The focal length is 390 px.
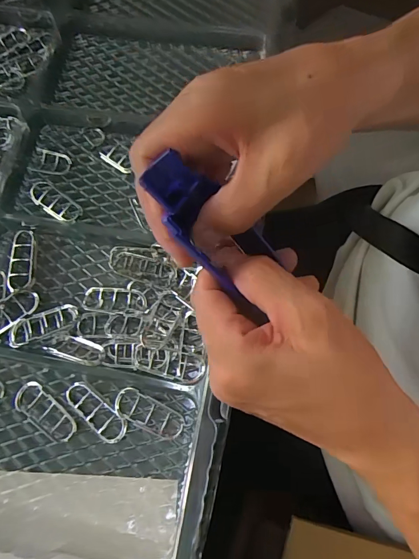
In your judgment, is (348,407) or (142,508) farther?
(142,508)

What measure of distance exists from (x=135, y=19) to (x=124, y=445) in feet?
1.288

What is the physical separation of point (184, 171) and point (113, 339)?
0.148 m

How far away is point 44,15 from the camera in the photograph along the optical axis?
0.381 m

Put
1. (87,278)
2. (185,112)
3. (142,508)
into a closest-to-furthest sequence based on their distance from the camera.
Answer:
(185,112) → (142,508) → (87,278)

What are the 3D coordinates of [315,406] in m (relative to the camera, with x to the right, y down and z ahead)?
(0.051, 0.061, 0.186)

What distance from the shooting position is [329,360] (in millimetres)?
184

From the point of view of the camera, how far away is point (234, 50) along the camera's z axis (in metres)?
0.360

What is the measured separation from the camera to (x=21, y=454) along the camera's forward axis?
0.282 metres

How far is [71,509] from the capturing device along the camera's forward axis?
270mm

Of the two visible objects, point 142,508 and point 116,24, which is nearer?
point 142,508

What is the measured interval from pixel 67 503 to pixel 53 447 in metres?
0.039

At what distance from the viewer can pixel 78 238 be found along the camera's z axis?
0.323 metres

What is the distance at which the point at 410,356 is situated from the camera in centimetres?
27.8

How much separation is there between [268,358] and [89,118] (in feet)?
0.896

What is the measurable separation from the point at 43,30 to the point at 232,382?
0.393 m

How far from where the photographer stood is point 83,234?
323mm

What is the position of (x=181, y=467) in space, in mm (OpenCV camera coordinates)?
(-20, 131, 272)

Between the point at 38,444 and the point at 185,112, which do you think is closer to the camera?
the point at 185,112

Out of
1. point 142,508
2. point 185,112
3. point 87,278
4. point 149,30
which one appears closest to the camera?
point 185,112

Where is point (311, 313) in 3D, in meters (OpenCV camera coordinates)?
(0.050, 0.017, 0.189)

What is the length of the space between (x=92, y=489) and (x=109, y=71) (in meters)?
0.361

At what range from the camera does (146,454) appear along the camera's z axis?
27.8cm
